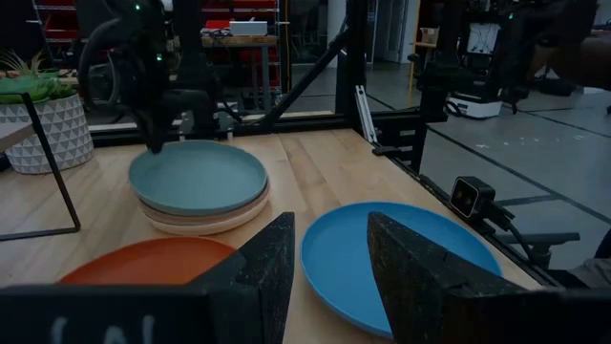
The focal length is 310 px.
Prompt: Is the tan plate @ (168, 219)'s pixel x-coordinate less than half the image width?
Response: yes

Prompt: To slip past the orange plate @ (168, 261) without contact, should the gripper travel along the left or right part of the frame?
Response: right

